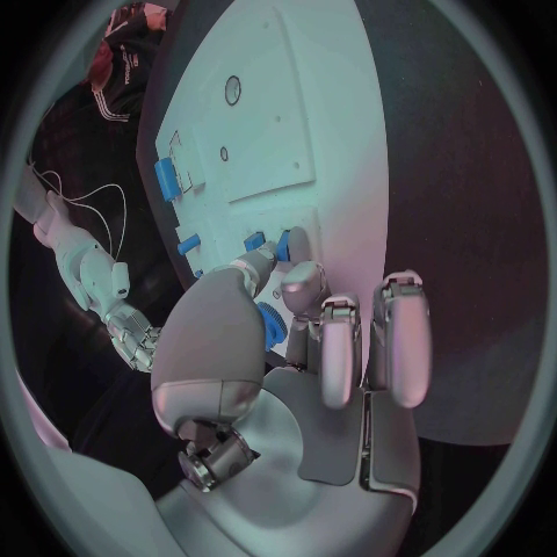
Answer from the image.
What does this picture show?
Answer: A metallic robot hand reaches over a pale surface with blue parts on it, while a second, white robot hand is off to the left.
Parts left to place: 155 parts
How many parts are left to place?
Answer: 155 parts
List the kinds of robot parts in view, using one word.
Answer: Hands
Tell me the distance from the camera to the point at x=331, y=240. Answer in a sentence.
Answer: In this image, the depth of the point at x=331, y=240 is roughly 11.9 cm.
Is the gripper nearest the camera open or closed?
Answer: It looks partly closed, with its fingers curled.
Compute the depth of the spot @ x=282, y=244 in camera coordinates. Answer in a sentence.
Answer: From the lens, the spot @ x=282, y=244 is about 12.3 cm away.
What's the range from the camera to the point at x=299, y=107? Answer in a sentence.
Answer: The estimated depth of the point at x=299, y=107 from the camera is 8.1 cm.
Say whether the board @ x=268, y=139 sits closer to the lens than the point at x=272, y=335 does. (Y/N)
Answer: Y.
